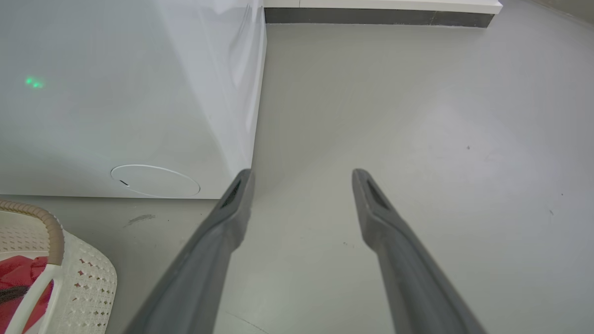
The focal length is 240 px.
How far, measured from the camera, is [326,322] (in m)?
0.33

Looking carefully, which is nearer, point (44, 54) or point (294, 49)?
point (44, 54)

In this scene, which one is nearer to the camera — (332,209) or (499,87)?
(332,209)

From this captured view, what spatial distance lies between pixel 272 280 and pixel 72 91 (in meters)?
0.32

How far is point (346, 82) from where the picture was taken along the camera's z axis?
600mm

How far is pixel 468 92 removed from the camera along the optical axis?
576mm

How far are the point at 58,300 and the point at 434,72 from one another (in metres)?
0.80

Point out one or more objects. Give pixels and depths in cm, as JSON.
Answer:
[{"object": "dark-skirted wall", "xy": [380, 12], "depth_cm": 70.4}]

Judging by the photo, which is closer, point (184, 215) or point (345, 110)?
point (184, 215)

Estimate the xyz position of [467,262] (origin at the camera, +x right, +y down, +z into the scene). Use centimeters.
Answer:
(26.3, 14.7, 36.8)

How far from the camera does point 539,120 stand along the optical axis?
0.52 m

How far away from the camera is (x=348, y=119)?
53.4cm

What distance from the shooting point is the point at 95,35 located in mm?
160

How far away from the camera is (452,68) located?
621mm

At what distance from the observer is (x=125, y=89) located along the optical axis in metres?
0.20

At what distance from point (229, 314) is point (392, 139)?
42.7 centimetres

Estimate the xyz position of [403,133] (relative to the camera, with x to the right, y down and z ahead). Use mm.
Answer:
(226, -71, 509)
